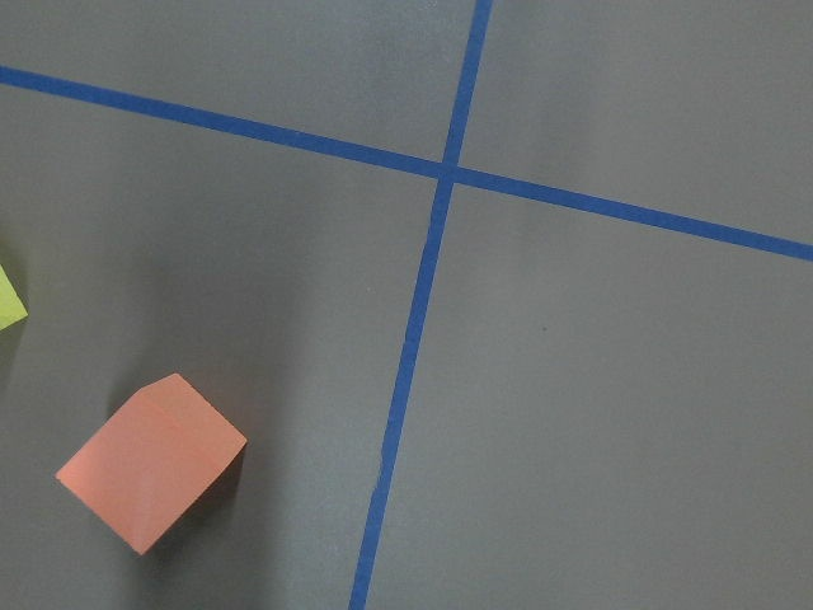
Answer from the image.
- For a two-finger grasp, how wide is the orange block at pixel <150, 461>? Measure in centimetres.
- 5.6cm.
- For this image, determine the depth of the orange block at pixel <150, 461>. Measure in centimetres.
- 27.3cm.
